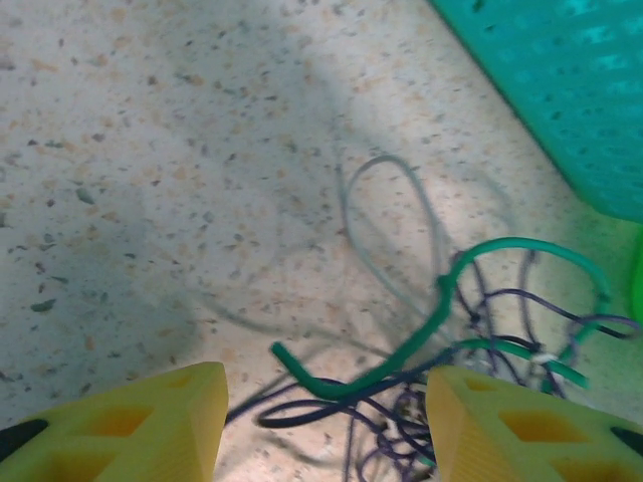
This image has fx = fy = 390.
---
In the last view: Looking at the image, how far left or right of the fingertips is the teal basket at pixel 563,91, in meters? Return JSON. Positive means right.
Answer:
{"right_m": 0.081}
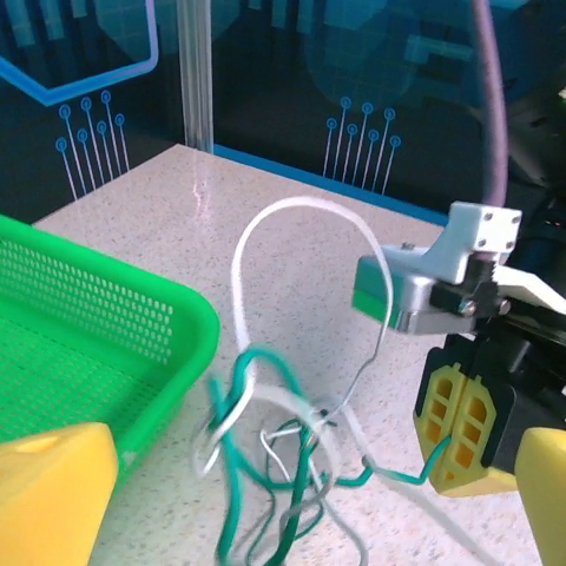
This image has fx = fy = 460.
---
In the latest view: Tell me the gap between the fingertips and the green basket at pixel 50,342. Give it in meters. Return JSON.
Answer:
{"value_m": 0.449}
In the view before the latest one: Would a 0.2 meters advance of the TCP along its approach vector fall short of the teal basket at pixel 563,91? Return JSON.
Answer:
{"value": false}
